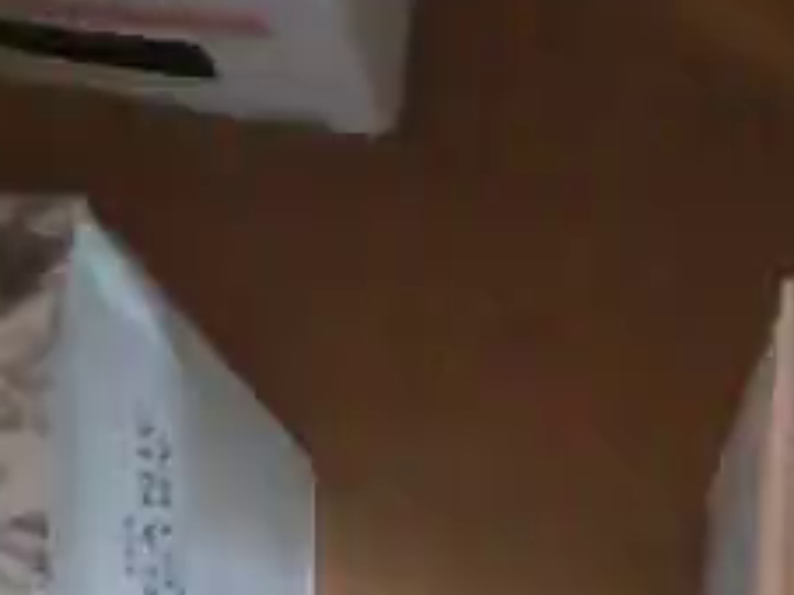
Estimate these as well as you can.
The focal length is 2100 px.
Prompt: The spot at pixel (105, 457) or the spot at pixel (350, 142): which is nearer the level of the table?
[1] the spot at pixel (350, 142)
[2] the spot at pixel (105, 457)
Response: 1

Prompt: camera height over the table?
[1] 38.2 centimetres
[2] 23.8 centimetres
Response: 1

